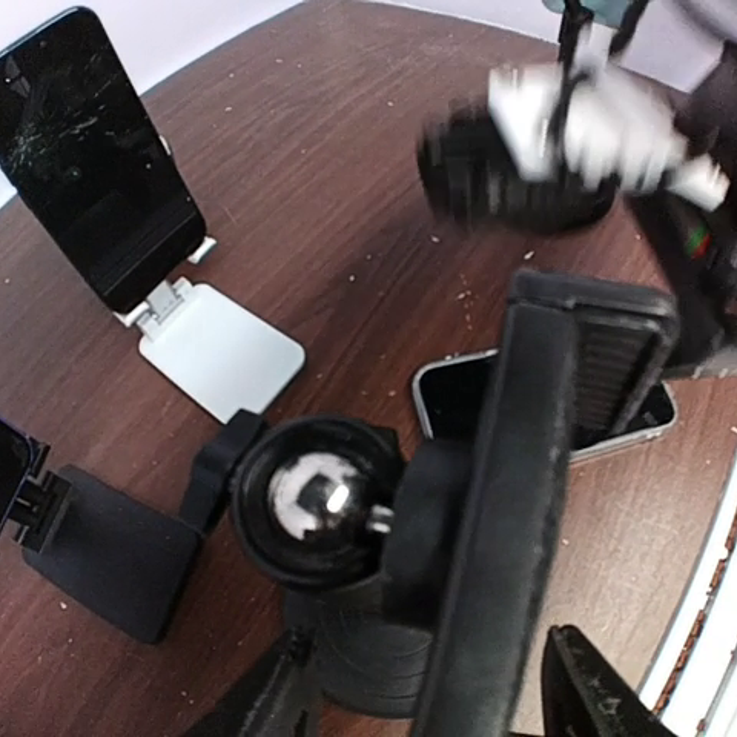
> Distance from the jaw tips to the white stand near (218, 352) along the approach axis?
The white stand near (218, 352): 22.4 cm.
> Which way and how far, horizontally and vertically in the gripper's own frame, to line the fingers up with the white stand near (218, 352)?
Move 13.3 cm to the left and 2.2 cm down.
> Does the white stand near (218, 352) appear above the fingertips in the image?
Yes.
